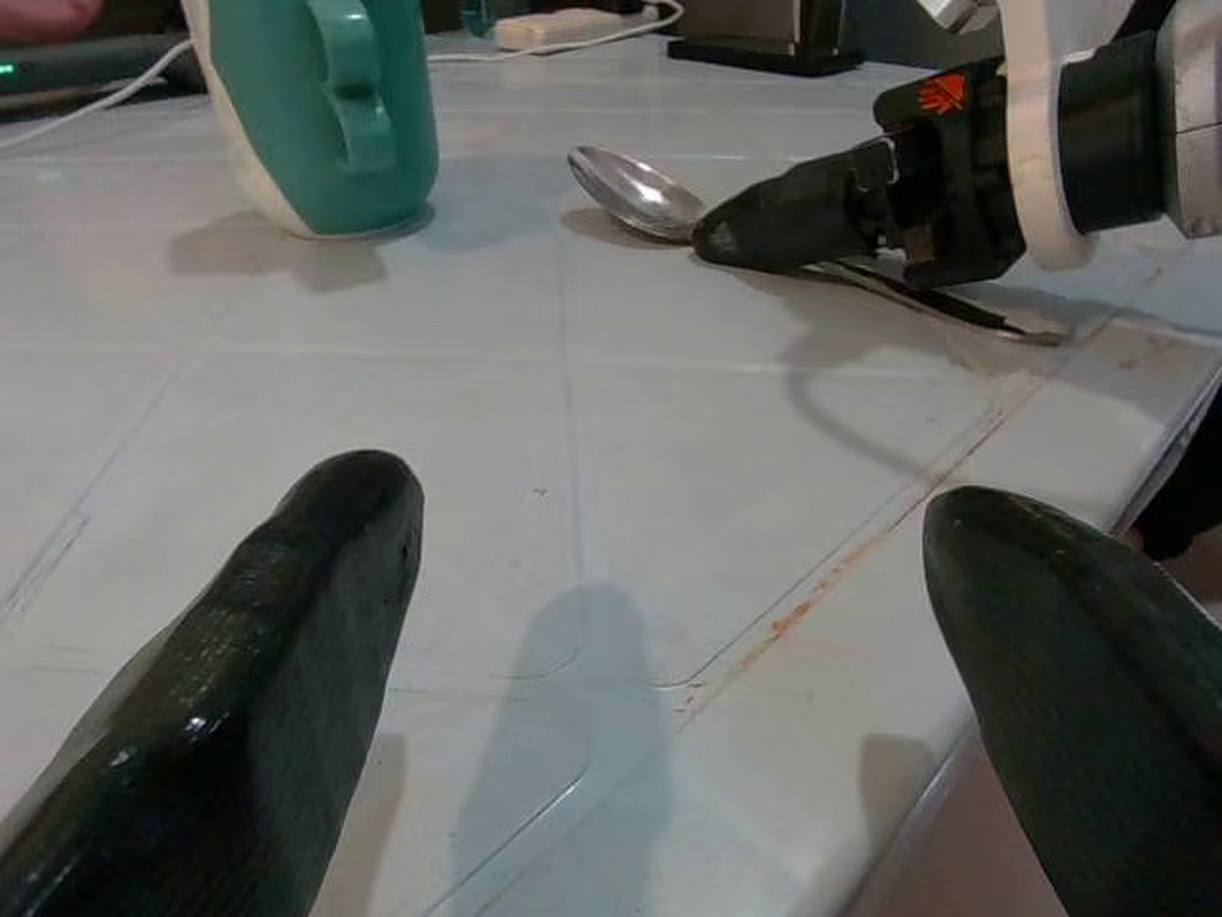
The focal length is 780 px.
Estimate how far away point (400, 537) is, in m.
0.092
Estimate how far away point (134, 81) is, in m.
0.532
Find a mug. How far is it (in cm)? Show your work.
Position in the image: (323, 113)
Opposite edges: (222, 118), (434, 118)
Apparent size = 434 - 222 = 212 px
Actual size ≈ 7.1 cm
Depth = focal length · actual size / apparent size = 780 · 7.1 / 212 = 26.1 cm
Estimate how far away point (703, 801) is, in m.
0.116
